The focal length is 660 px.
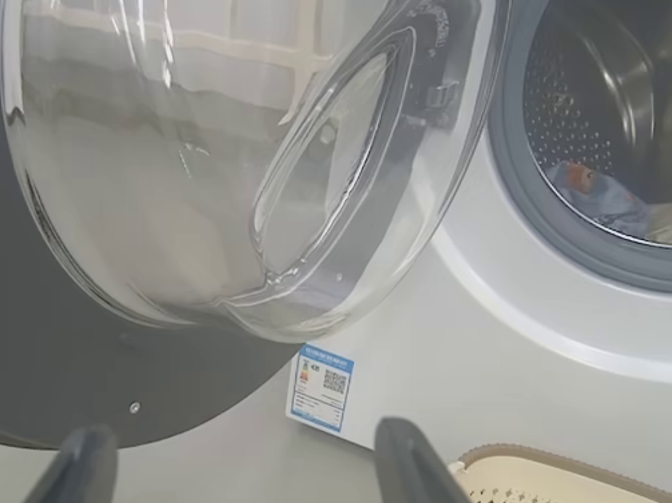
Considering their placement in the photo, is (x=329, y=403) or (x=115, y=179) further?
(x=329, y=403)

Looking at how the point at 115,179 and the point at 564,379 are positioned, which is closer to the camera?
the point at 115,179

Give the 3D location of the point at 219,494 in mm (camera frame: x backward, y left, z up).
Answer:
(-671, 125, -265)

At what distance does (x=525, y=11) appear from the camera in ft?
1.672

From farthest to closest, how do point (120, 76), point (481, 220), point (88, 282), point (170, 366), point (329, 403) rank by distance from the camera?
point (329, 403)
point (481, 220)
point (170, 366)
point (88, 282)
point (120, 76)

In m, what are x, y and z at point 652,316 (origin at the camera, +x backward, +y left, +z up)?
(-0.580, -0.267, -0.058)

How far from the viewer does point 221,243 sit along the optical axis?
288mm

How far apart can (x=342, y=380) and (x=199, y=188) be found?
1.564 feet

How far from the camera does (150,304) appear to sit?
307mm

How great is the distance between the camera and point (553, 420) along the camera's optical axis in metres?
0.632

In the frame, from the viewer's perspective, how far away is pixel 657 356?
0.589 m

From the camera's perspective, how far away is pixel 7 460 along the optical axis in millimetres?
654

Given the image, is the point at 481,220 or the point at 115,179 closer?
the point at 115,179

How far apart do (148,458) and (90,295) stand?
0.464 m

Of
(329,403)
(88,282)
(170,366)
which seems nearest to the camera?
(88,282)

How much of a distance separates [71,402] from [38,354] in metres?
0.042

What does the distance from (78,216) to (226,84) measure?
8.1 cm

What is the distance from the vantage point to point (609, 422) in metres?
0.613

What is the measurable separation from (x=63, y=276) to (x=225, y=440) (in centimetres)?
50.9

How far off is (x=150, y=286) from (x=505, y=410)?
454 millimetres

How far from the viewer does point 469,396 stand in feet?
2.156

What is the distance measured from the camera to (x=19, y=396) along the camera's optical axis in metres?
0.282

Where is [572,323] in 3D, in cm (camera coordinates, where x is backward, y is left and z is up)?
(-60.5, -21.0, -6.8)
